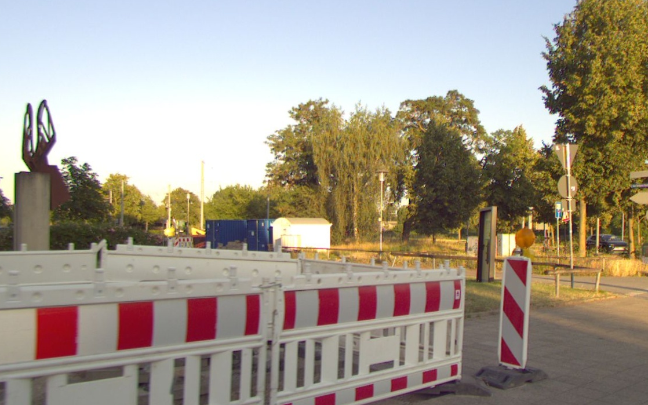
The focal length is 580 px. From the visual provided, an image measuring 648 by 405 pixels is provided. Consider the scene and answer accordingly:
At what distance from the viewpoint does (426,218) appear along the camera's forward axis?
43.0 metres

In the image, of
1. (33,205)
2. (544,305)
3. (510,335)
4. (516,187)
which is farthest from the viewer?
(516,187)

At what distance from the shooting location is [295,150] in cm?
5584

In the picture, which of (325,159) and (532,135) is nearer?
(325,159)

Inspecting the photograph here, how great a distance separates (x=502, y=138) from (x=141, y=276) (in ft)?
168

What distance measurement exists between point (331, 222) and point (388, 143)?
8483 mm

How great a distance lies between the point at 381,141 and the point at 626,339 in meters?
35.8

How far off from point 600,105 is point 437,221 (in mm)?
19695

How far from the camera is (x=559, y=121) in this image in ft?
88.9

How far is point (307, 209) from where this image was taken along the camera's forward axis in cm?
4731

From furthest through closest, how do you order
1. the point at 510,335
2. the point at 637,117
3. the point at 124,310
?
1. the point at 637,117
2. the point at 510,335
3. the point at 124,310

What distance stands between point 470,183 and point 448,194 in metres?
1.84

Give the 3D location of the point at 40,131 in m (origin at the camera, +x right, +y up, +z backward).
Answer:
(-7.44, 1.77, -15.43)

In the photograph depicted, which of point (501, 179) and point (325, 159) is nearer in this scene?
point (325, 159)

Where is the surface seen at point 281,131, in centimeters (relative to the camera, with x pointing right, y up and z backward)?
(-392, 638, -5502)

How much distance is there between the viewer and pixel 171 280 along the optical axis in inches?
227

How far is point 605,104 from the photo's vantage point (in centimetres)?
2356

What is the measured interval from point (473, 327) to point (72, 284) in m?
5.40

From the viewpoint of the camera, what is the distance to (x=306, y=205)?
48.9 m

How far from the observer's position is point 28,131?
16.3m

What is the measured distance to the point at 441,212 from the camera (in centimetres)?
4363

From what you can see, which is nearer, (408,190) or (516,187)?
(408,190)

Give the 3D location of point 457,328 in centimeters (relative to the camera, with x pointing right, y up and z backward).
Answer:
(193, -175, -820)
